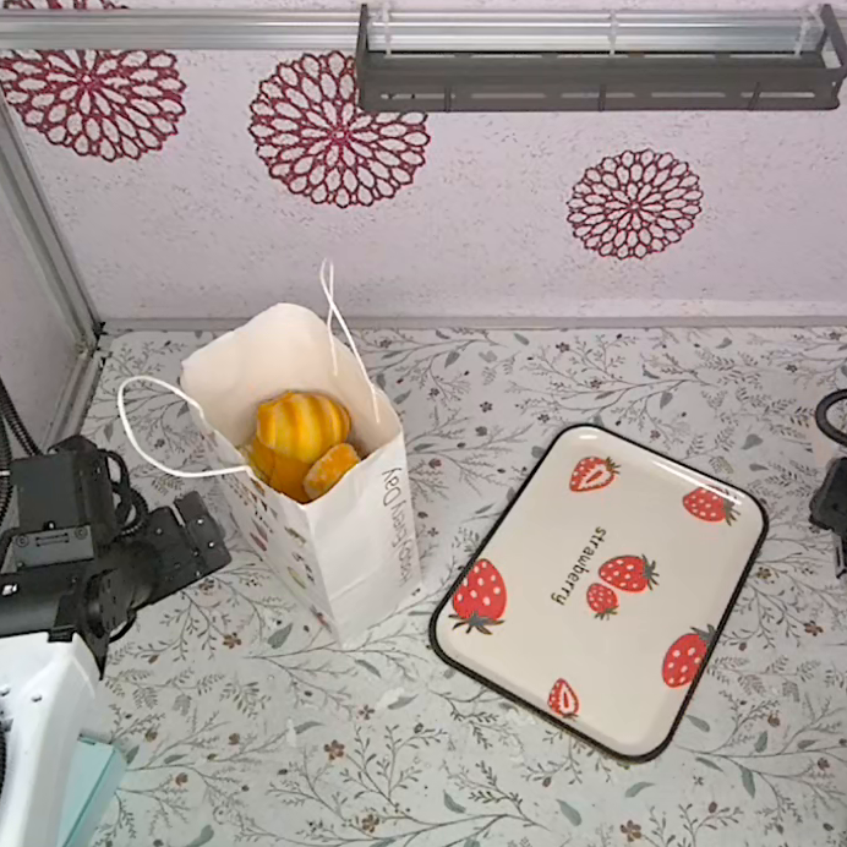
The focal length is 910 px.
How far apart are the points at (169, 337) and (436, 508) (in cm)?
45.8
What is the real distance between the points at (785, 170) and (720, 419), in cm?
31.3
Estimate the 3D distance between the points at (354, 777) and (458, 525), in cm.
29.7
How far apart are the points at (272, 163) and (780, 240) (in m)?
0.653
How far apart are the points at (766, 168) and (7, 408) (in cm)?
87.1
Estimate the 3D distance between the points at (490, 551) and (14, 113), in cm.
73.0
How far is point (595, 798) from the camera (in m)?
0.851
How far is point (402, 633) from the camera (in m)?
0.956
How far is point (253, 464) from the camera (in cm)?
91.5
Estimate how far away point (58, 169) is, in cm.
109.4
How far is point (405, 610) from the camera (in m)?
0.972
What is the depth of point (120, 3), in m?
0.936
